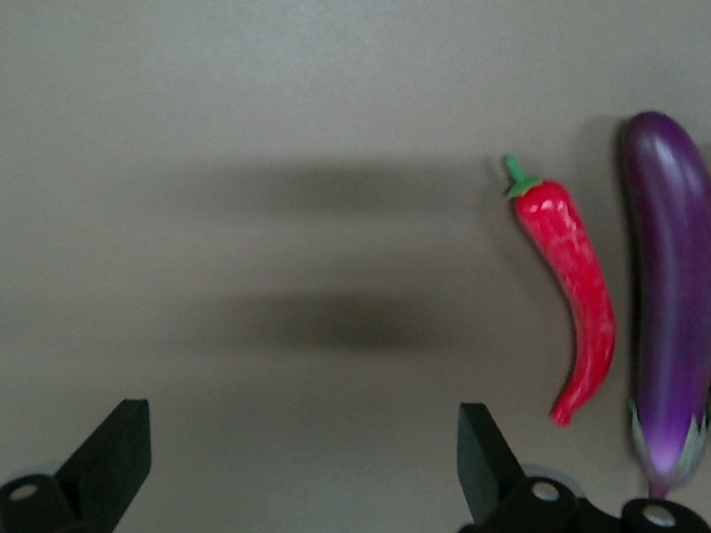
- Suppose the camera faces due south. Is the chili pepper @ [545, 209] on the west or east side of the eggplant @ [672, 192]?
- east
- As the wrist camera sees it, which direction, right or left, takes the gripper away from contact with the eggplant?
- left
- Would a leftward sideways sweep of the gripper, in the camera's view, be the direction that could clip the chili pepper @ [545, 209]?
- no
